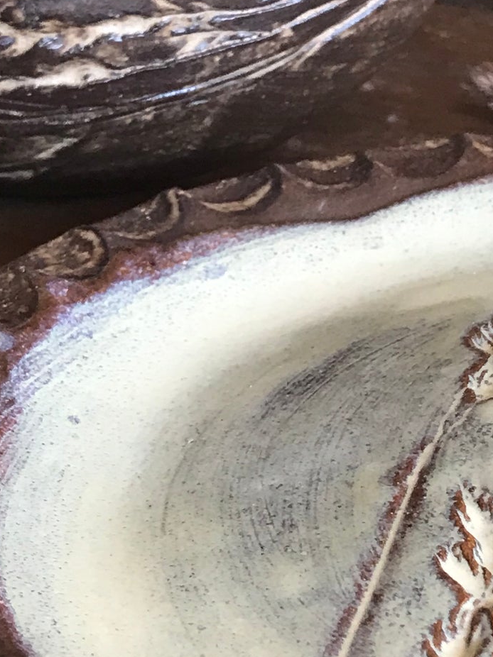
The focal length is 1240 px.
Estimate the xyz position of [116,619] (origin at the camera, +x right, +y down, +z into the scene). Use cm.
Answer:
(-3, 7, 32)

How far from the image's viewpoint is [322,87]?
53 centimetres

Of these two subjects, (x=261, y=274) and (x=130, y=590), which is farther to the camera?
(x=261, y=274)

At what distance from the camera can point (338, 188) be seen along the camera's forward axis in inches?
18.8

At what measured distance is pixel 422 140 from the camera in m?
0.51

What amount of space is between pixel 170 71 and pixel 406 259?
0.12m

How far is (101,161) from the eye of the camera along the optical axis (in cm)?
53

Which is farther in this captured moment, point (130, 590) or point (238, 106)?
point (238, 106)

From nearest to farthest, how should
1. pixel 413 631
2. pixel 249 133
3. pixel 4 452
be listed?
1. pixel 413 631
2. pixel 4 452
3. pixel 249 133

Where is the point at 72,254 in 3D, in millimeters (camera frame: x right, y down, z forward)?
(-61, -26, 441)

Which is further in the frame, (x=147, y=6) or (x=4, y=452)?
(x=147, y=6)

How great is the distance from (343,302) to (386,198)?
0.05 meters

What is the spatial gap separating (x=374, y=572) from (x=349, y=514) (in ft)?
0.08

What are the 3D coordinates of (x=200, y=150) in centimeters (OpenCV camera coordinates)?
(-2, -8, 54)

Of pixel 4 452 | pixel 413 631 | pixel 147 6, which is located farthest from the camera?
pixel 147 6

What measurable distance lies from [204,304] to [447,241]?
0.33ft

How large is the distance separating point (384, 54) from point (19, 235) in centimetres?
19

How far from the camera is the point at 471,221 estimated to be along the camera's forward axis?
48cm

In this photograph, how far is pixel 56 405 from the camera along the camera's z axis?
390 millimetres

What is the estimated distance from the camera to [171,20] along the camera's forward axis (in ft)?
1.51

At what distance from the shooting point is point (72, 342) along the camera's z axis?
41 centimetres

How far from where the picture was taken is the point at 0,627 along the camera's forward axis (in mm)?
309

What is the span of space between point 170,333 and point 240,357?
1.0 inches
